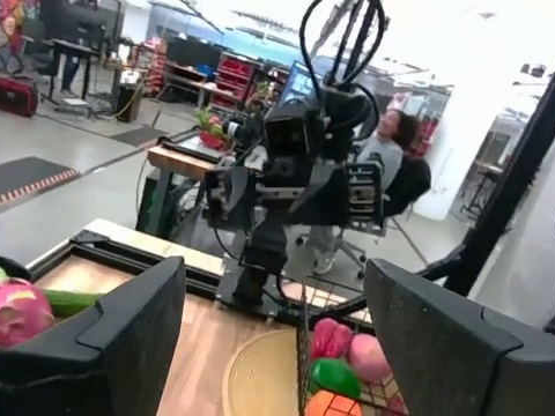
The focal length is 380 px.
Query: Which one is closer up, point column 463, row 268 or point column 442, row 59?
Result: Point column 463, row 268.
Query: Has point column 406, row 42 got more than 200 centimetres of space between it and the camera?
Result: Yes.
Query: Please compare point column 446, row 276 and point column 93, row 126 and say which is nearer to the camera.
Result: Point column 446, row 276.
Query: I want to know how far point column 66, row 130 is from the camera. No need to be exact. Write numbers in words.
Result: Four hundred forty-six centimetres.
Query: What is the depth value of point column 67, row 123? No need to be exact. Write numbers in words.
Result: Four hundred seventy-six centimetres.
